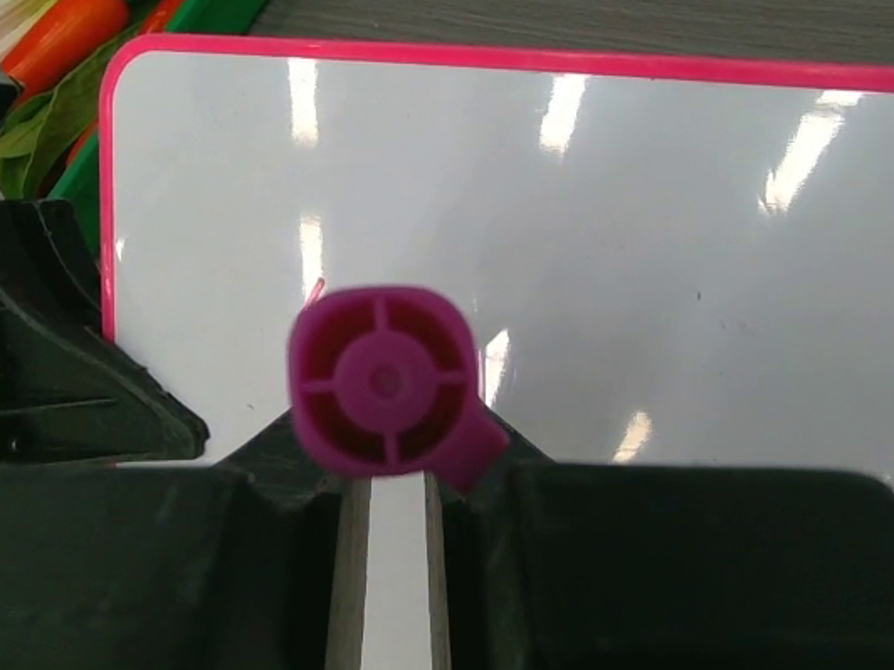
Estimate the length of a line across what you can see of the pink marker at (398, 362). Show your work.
Physical span ≈ 1.8 cm
Edge pixels: (398, 287), (398, 474)
Span in the image = 474 − 287 = 187 px
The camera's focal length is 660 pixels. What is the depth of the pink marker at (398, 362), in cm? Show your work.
Depth = focal length × physical span / span in the image = 660 × 1.8 / 187 = 6.4 cm
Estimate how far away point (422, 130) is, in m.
0.192
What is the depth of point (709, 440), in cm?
17.7
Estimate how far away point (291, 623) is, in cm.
5.5
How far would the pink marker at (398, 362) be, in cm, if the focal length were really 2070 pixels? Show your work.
Depth = focal length × physical span / span in the image = 2070 × 1.8 / 187 = 19.9 cm
